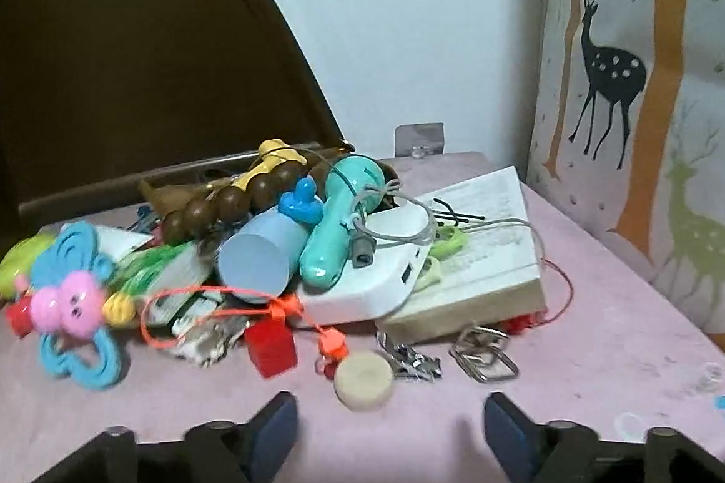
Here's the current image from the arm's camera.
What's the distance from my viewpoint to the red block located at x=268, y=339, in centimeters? 21.5 centimeters
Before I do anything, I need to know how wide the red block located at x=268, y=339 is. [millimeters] 23 millimeters
